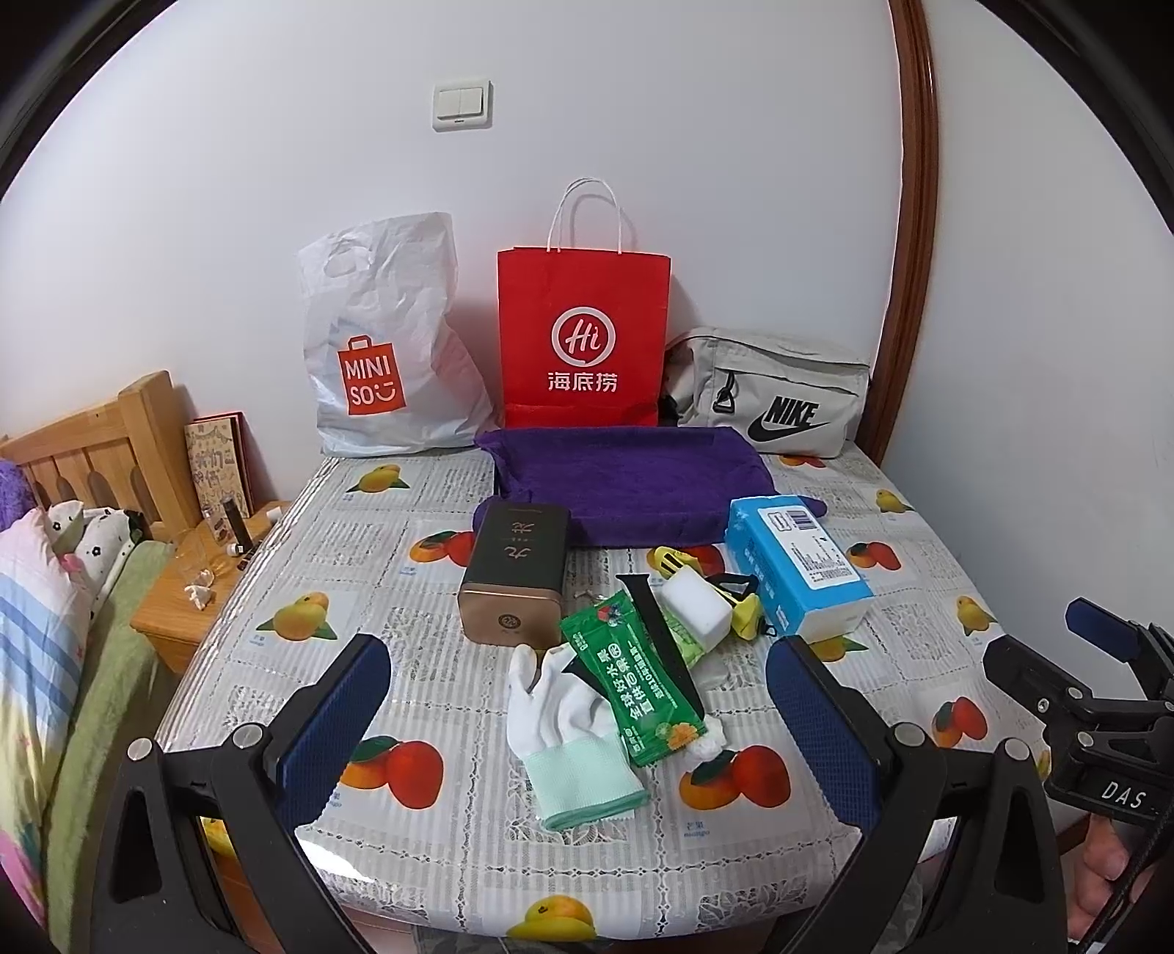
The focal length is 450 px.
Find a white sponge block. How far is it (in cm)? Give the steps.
Pixel: (687, 594)
Edge pixels: (682, 622), (714, 590)
Span in pixels = sqrt((714 - 682)^2 + (622 - 590)^2) = 45 px
Actual span: about 3.2 cm
Depth = focal length * actual span / span in pixels = 450 * 3.2 / 45 = 32.0 cm
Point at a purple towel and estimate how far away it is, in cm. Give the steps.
Pixel: (629, 485)
Edge pixels: (497, 487), (774, 487)
Span in pixels = 774 - 497 = 277 px
Actual span: about 33.9 cm
Depth = focal length * actual span / span in pixels = 450 * 33.9 / 277 = 55.1 cm
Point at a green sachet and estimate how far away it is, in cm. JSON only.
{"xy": [658, 723], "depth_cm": 28.4}
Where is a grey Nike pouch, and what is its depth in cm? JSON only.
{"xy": [792, 395], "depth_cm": 61.0}
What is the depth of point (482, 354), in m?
0.695
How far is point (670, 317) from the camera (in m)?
0.680
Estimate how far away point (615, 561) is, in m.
0.450
